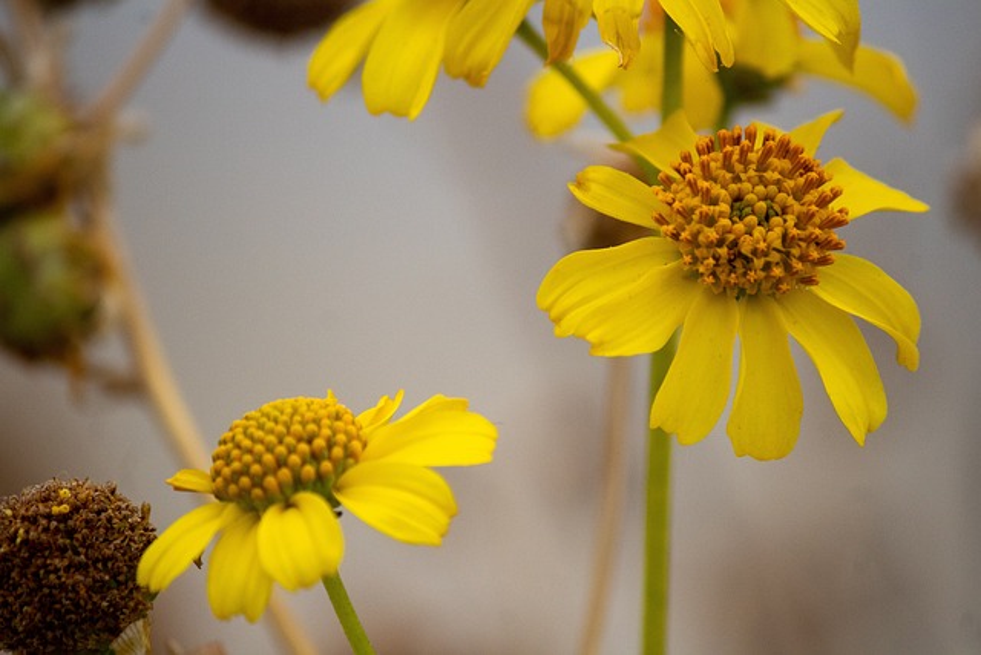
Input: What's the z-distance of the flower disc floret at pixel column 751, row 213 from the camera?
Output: 0.129 m.
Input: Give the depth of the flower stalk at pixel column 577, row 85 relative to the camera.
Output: 0.139 m.
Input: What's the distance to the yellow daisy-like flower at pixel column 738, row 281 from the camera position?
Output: 0.126 m.
